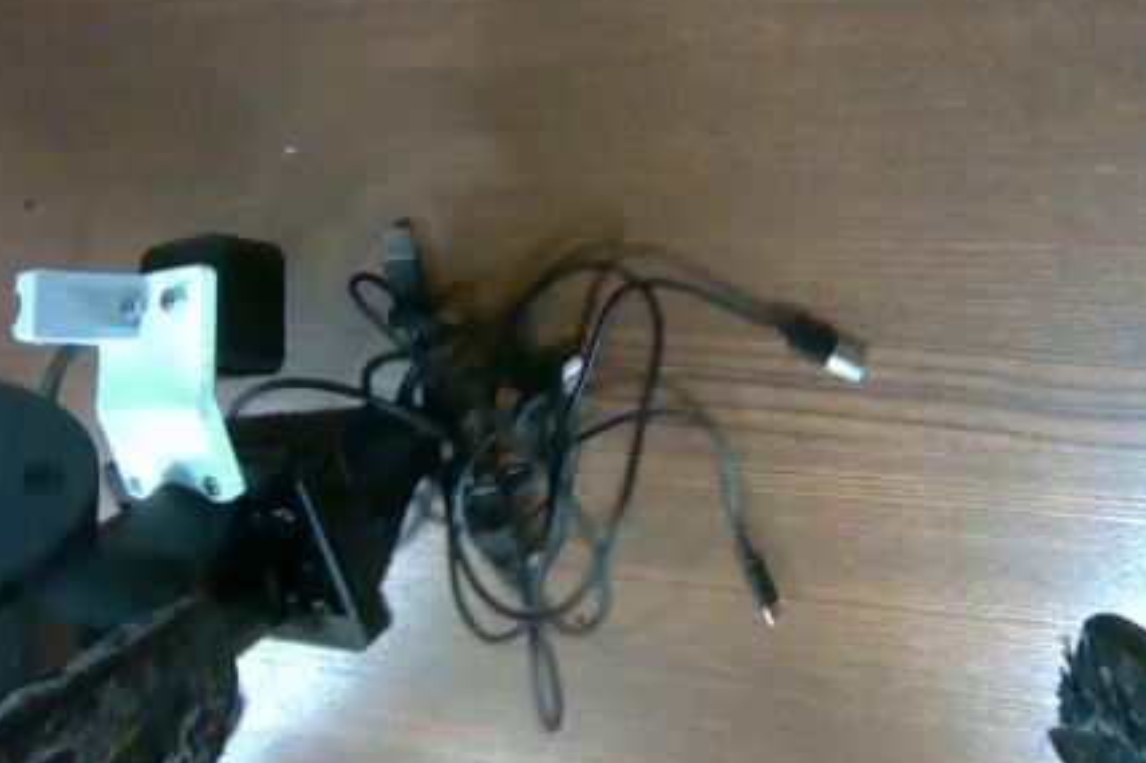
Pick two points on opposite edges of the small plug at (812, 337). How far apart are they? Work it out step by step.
True size ≈ 3.3 cm
Opposite edges: (785, 321), (863, 368)
Size in pixels = √((863 − 785)² + (368 − 321)²) = 91 px
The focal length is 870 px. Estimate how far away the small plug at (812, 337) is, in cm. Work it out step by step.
Distance = focal length × true size / size in pixels = 870 × 3.3 / 91 = 31.5 cm
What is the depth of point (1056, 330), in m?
0.29
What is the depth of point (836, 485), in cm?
32.7
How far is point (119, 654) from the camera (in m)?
0.08
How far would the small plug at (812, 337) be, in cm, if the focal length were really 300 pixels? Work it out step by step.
Distance = focal length × true size / size in pixels = 300 × 3.3 / 91 = 10.9 cm
